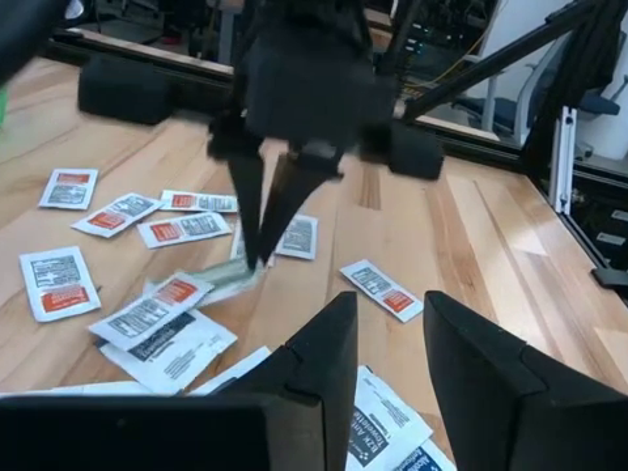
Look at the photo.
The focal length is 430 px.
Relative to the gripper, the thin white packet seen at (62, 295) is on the left.
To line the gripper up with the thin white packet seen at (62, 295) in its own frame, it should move 7.1 inches to the left and 2.3 inches down.
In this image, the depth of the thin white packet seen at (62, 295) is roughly 9.5 inches.
